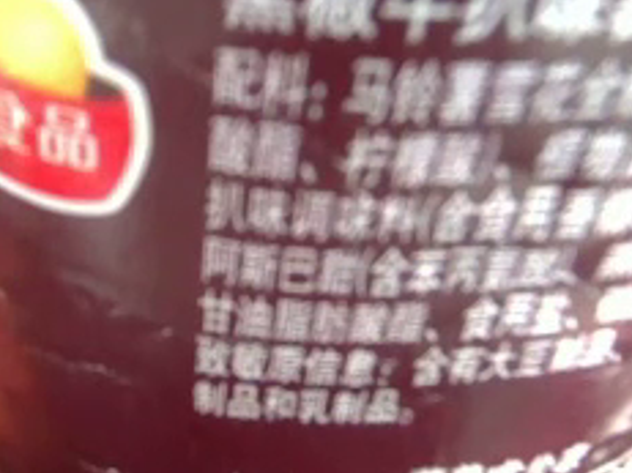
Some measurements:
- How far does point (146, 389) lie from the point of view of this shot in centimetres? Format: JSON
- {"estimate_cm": 4.8}
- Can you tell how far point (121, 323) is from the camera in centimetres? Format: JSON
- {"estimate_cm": 4.5}
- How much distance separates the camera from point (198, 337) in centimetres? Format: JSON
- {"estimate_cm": 4.5}
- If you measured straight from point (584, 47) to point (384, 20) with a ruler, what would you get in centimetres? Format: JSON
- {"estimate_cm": 0.8}
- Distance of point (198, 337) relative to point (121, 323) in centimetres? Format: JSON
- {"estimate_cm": 0.4}
